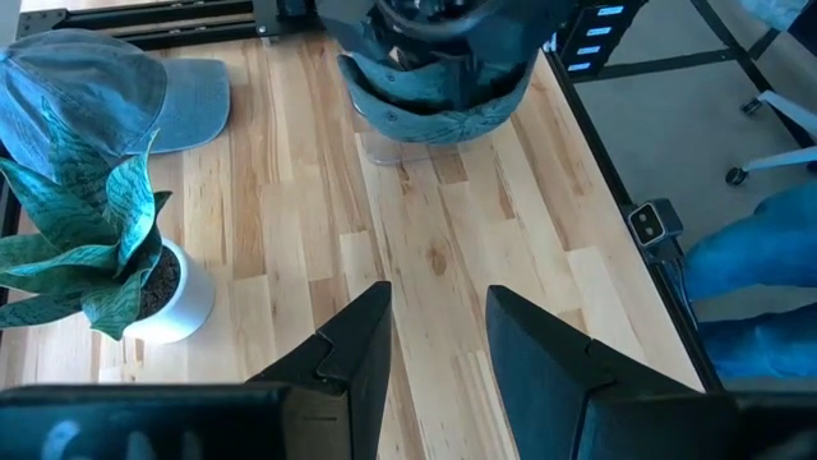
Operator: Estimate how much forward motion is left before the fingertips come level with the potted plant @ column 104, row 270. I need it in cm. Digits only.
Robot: 20.2
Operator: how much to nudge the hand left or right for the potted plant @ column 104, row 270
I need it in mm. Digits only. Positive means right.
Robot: -258
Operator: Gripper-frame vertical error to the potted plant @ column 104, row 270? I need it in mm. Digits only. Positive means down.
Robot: 85
